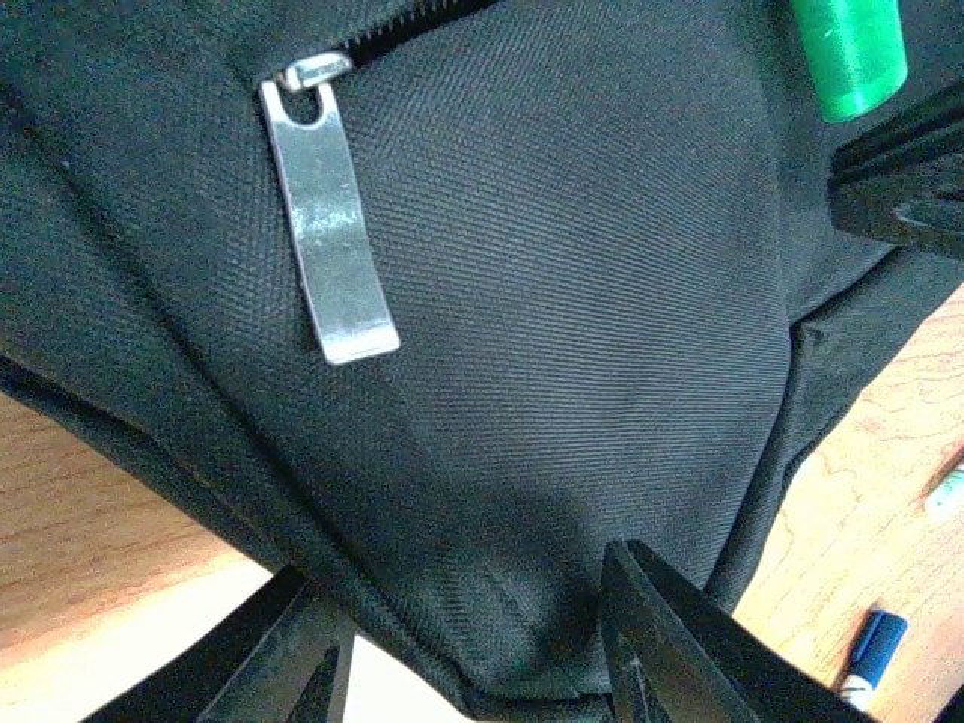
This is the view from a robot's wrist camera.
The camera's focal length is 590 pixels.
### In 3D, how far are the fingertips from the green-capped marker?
13 cm.

